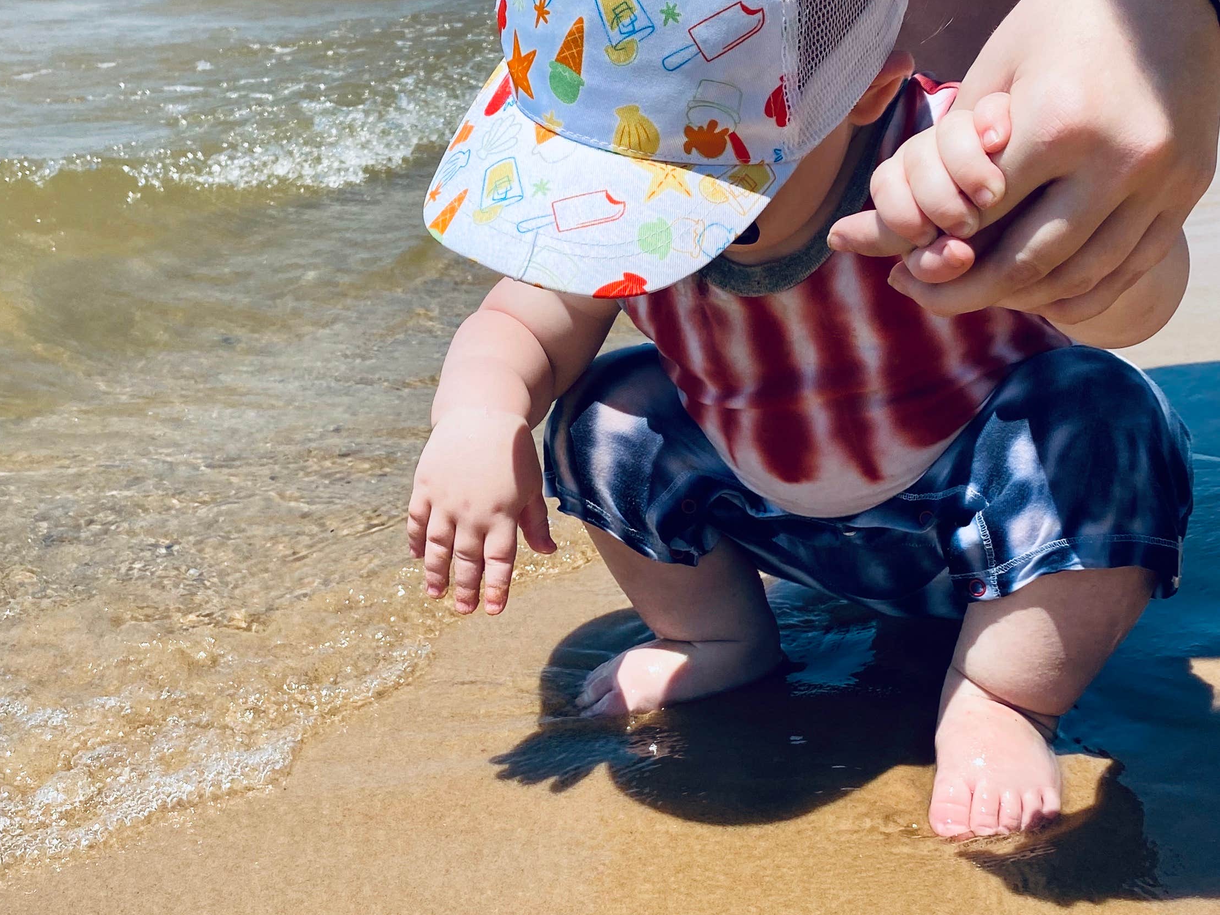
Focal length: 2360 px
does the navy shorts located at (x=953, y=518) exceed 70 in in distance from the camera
no
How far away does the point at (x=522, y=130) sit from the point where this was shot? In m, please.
0.893 m
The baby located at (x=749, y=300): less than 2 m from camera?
yes
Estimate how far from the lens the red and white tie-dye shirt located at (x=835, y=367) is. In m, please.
0.938 m
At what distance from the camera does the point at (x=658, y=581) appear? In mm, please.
1001 mm
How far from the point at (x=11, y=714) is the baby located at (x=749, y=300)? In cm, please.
34.9 cm
